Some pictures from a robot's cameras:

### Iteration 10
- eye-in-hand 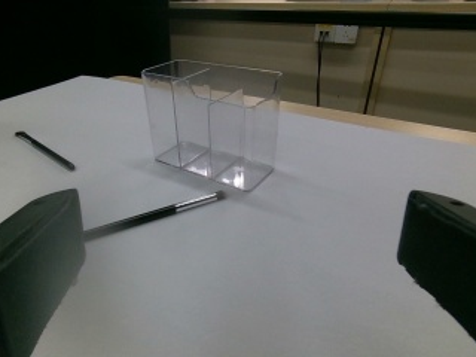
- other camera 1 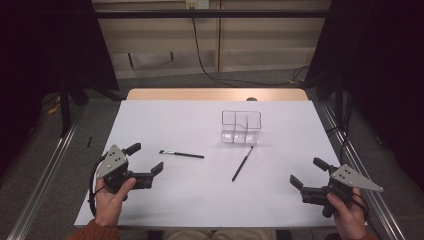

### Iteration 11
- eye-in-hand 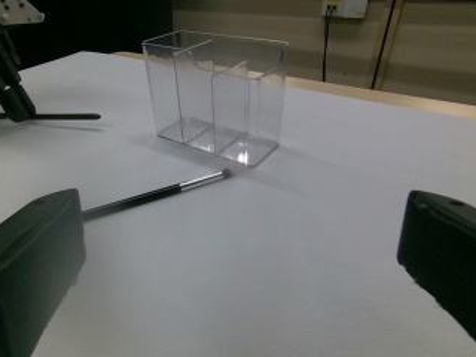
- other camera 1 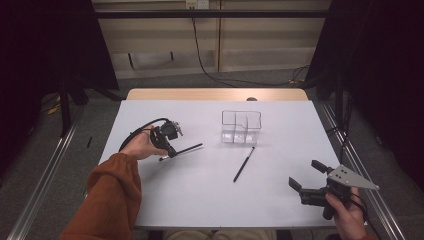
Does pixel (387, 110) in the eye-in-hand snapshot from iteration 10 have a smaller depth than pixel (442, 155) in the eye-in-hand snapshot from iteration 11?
no
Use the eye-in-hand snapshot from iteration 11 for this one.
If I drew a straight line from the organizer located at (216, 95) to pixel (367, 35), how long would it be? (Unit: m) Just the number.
1.307
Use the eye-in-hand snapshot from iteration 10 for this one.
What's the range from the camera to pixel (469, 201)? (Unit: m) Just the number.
0.300
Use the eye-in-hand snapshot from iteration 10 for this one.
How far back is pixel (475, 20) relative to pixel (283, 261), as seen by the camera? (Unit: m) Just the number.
0.660
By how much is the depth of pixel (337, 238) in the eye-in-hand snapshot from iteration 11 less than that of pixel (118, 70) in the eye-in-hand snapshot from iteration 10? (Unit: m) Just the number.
0.988
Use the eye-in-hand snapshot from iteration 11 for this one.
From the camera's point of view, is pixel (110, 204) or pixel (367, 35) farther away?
pixel (367, 35)
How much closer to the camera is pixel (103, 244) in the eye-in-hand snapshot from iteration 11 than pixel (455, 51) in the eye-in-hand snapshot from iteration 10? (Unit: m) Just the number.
1.025
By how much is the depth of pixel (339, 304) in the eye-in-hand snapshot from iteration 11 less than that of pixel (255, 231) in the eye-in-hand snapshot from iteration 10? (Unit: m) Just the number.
0.074
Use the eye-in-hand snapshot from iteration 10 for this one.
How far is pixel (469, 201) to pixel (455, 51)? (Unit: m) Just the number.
1.221
